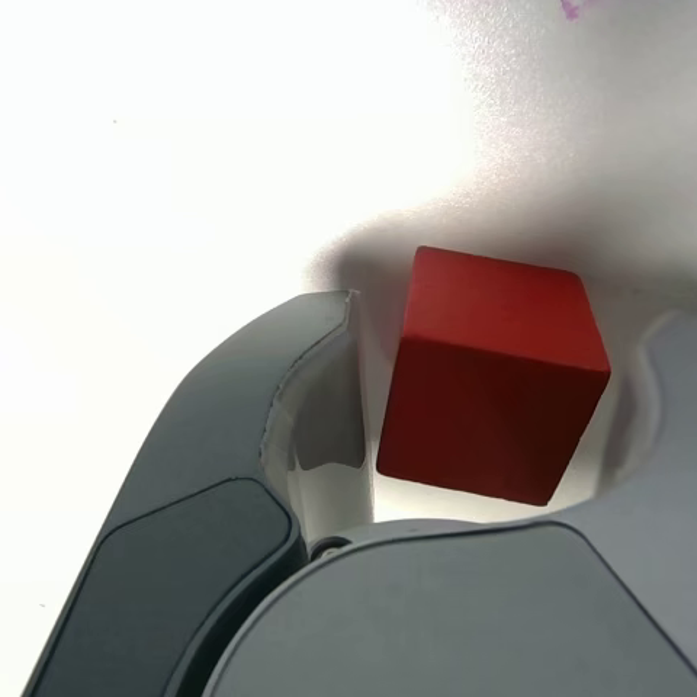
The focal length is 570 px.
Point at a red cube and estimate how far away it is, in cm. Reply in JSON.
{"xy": [500, 376], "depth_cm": 10.6}
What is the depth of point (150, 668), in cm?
5.7
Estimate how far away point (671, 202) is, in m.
0.12
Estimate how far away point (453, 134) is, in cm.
12.0
